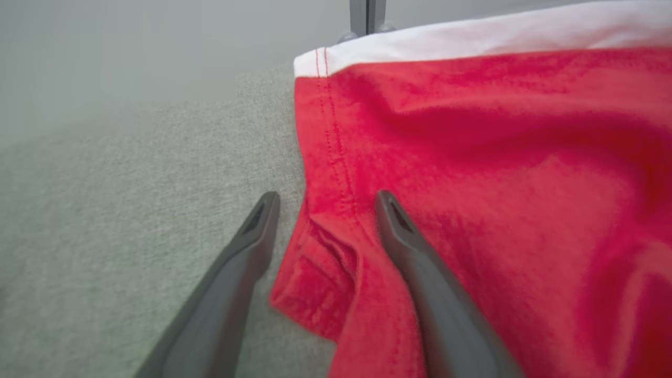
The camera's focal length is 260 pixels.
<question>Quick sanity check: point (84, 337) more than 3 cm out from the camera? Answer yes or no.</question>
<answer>Yes</answer>
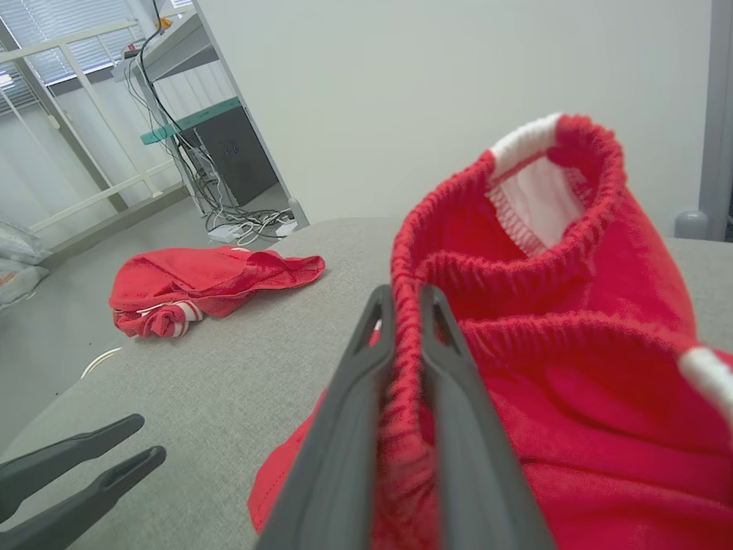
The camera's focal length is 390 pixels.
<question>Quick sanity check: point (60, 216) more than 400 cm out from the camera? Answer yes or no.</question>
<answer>No</answer>
